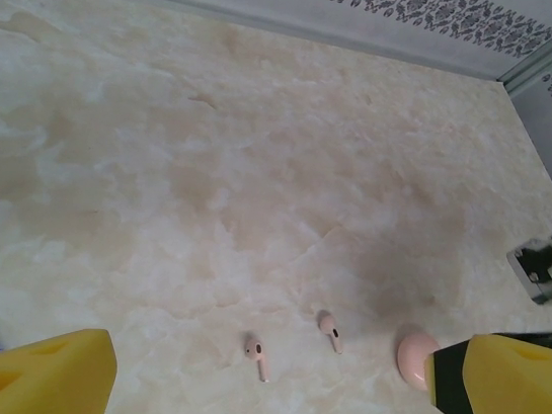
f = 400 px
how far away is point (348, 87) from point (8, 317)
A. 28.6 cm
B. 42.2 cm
B
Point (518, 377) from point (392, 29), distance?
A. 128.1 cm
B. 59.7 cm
B
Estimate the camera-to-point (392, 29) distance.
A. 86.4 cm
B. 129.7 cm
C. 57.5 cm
C
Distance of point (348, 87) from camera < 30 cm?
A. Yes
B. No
B
